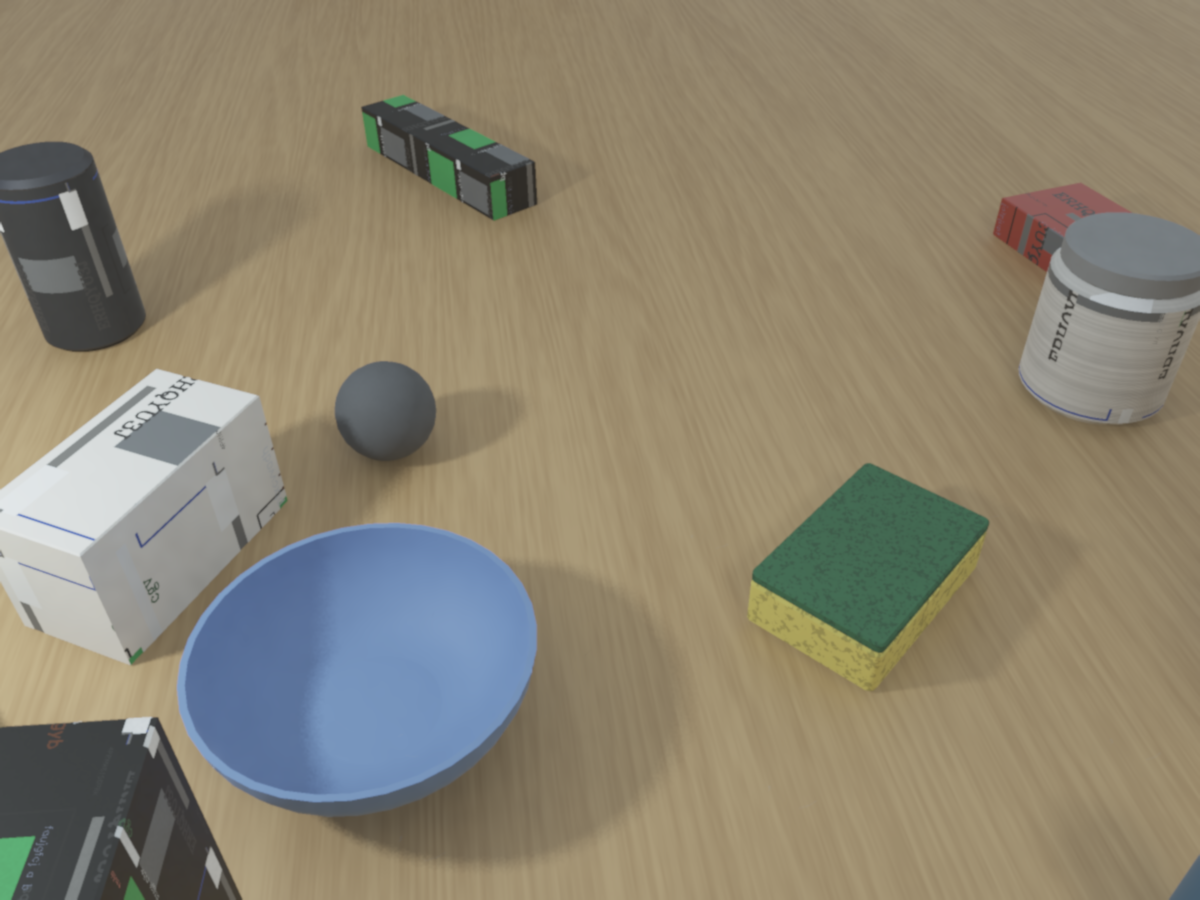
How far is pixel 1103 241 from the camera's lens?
58.0 centimetres

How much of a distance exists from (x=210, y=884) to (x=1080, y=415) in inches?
21.04

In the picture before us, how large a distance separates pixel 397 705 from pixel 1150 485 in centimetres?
42.3

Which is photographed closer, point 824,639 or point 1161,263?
point 824,639

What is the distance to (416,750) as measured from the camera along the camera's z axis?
1.442 ft

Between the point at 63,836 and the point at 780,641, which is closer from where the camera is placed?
the point at 63,836

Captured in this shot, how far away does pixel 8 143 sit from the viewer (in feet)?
3.151

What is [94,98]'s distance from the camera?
3.436 feet

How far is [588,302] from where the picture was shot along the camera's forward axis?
0.729 m

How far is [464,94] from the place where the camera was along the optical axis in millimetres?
1045

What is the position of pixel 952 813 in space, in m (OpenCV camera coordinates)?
(0.143, 0.148, 0.419)

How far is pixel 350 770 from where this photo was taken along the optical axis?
1.418 ft

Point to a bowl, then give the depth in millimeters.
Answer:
[358, 668], 474 millimeters

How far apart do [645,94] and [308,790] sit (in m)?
0.813

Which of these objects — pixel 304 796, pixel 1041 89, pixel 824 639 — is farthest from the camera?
pixel 1041 89

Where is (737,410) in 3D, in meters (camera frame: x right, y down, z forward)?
(0.084, -0.024, 0.630)

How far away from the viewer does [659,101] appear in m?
1.024

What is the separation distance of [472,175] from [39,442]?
37.9 centimetres
